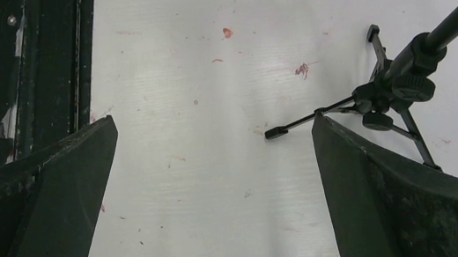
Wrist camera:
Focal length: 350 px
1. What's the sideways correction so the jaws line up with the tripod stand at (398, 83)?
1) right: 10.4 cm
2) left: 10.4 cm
1
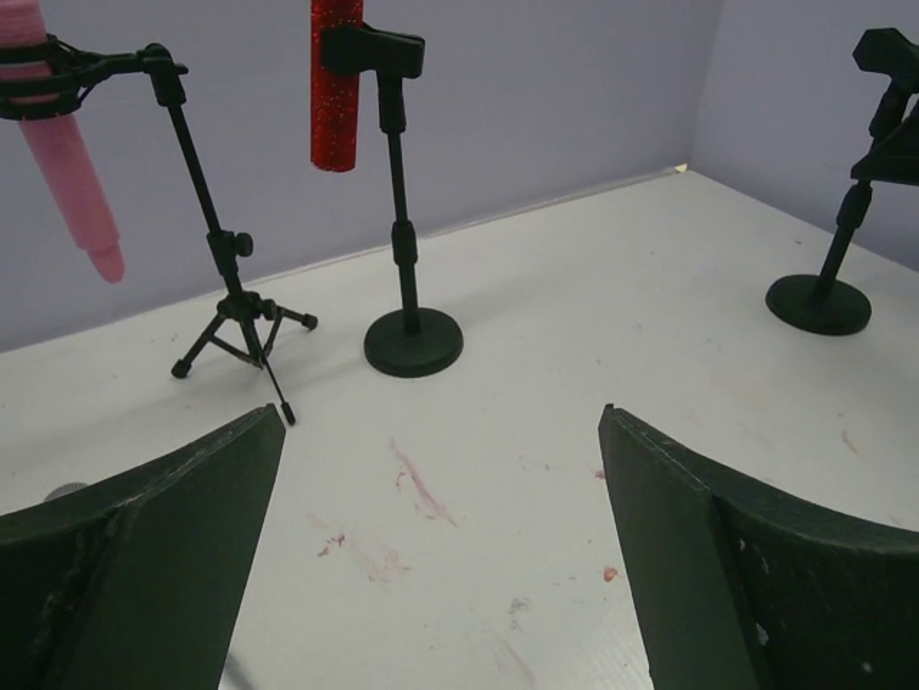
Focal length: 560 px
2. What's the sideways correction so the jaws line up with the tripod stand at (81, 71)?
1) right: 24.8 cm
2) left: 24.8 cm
2
